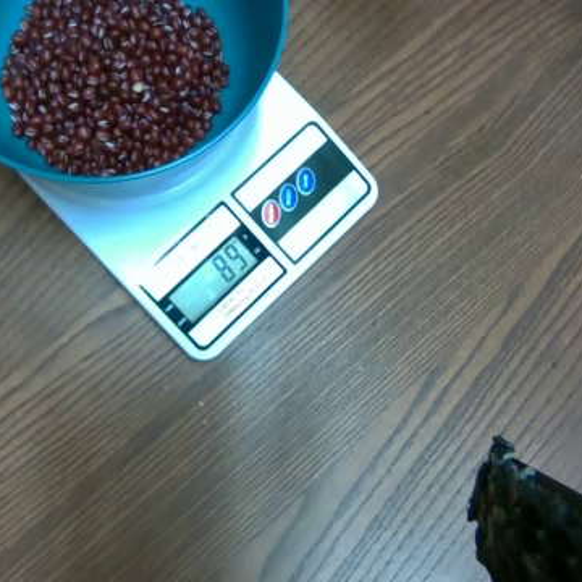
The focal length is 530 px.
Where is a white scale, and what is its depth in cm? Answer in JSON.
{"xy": [206, 233], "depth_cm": 29.8}
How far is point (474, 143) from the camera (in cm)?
33.8
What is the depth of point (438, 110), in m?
0.34
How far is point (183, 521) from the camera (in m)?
0.30
